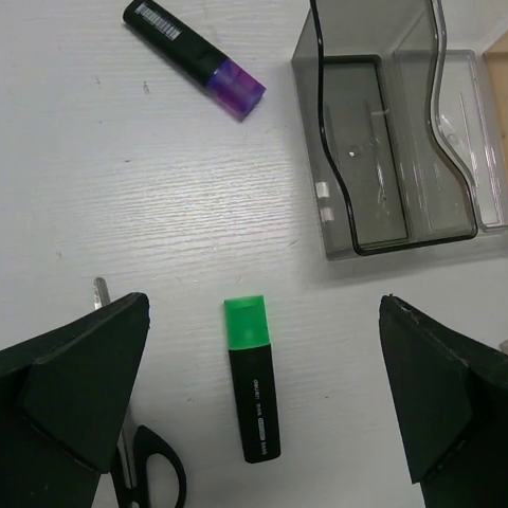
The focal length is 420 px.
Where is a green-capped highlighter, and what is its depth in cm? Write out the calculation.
Position in the image: (251, 373)
Opposite edges: (242, 298), (264, 460)
Apparent span = sqrt((264 - 242)**2 + (460 - 298)**2) = 163 px
Physical span ~ 10.4 cm
Distance = focal length * physical span / apparent span = 420 * 10.4 / 163 = 26.8 cm
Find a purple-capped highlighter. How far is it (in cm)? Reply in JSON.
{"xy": [195, 55], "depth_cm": 27.5}
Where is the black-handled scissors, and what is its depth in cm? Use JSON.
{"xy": [137, 466], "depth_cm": 25.1}
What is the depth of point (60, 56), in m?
0.273
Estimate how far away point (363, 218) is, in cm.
30.4
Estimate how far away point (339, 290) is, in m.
0.295
